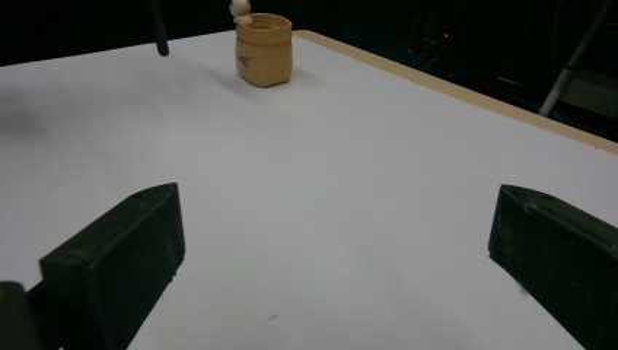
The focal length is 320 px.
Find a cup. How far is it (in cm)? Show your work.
Pixel: (264, 50)
Edge pixels: (235, 43), (290, 43)
Apparent size = 290 - 235 = 55 px
Real size ≈ 7.3 cm
Distance = focal length · real size / apparent size = 320 · 7.3 / 55 = 42.5 cm
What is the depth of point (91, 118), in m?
0.351
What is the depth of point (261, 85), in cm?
42.8
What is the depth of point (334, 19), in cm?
150.9
